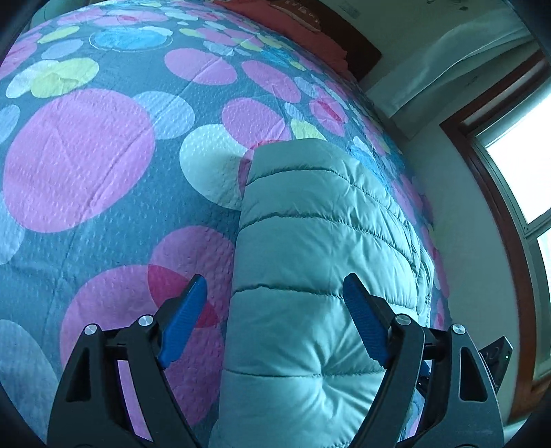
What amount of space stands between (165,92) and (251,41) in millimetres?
485

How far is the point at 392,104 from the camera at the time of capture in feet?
2.250

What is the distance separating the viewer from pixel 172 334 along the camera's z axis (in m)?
0.068

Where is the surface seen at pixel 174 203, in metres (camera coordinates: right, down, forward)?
(-0.086, -0.017, 0.165)

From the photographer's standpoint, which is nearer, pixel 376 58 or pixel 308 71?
pixel 308 71

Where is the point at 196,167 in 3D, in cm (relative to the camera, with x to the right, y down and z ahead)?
(-7.8, -5.4, 19.3)

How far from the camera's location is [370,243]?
0.507ft

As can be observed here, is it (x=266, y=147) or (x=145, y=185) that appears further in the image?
(x=266, y=147)

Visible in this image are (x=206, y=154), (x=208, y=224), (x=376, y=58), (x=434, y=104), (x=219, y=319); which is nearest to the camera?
(x=219, y=319)

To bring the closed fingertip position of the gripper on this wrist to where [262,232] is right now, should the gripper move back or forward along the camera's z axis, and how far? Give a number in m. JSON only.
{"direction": "forward", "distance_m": 0.020}

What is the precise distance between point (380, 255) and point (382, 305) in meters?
0.084

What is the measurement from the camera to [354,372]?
0.105 meters

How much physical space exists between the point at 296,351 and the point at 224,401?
0.193ft

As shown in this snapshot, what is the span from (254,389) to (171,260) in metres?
0.107

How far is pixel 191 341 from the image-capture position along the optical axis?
0.125 m

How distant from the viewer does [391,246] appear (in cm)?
17.1

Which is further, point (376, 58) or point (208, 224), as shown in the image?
point (376, 58)

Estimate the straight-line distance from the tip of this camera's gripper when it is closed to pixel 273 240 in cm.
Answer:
2.6

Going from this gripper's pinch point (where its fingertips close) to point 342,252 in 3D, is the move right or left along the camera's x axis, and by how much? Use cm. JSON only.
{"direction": "right", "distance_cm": 4.5}

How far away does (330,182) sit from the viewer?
0.165 meters

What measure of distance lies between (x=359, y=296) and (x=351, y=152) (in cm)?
41.2

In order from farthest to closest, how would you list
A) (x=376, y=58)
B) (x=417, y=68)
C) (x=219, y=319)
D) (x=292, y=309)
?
(x=376, y=58) → (x=417, y=68) → (x=219, y=319) → (x=292, y=309)

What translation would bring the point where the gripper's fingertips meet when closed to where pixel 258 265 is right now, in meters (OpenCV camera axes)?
(-0.011, -0.008, 0.005)

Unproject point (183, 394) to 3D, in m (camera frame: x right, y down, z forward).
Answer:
(-0.064, 0.119, 0.101)

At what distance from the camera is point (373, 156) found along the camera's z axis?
52.3 centimetres

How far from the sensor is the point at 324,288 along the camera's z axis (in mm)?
121

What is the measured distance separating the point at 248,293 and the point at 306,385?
0.067m
